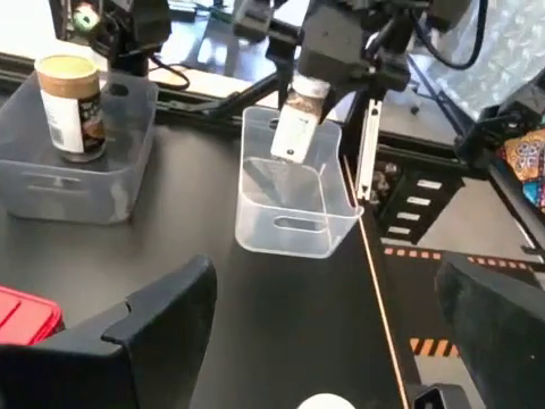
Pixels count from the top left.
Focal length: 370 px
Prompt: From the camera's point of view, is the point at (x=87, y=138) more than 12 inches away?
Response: yep

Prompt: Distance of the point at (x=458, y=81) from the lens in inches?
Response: 117.7 inches.

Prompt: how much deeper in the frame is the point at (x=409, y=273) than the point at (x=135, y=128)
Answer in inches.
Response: It's 42.0 inches deeper.

